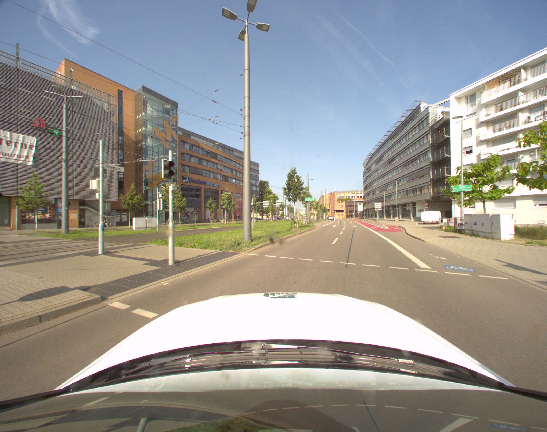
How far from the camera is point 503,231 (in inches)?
415

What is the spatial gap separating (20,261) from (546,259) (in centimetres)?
1693

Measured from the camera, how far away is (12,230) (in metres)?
27.7

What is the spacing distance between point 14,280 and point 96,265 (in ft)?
5.58

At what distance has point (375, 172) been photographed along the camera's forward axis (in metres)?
73.9

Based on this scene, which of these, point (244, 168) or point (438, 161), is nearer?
point (244, 168)

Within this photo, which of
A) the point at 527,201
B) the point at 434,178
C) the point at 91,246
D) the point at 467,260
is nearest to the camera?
the point at 467,260

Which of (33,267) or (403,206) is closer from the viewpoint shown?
(33,267)

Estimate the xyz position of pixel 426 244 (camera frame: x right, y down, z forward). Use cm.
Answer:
(785, 155, 1077)

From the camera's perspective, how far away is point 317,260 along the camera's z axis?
6.99 meters

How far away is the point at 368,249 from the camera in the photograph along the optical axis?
9.16 meters

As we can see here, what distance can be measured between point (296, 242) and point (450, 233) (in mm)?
11975

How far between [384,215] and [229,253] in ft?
231

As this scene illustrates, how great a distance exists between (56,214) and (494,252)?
48191 mm

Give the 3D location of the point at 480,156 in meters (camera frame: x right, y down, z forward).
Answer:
(30.69, -8.68, 30.92)

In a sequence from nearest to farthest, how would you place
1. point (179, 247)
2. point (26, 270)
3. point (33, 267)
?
point (26, 270)
point (33, 267)
point (179, 247)

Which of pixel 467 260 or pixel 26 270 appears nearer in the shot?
pixel 26 270

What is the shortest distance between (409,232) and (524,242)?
784 cm

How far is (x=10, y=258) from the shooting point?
739 centimetres

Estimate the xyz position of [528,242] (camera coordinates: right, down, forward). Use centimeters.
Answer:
(1129, 124, 921)

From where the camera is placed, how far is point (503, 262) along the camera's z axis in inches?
256

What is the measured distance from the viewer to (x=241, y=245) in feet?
31.9

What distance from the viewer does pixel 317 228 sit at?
2280cm
